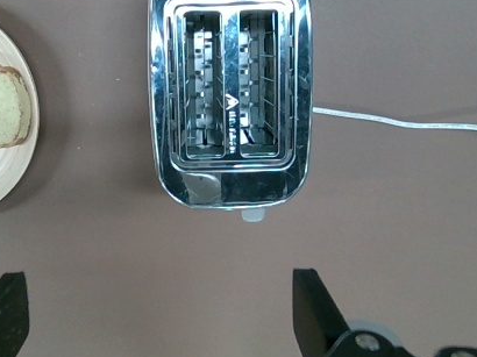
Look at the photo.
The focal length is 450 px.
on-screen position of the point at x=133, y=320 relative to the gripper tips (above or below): below
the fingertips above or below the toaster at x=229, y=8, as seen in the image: below
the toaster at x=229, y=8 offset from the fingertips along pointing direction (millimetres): 267
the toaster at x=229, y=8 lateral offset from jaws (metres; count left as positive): -0.05
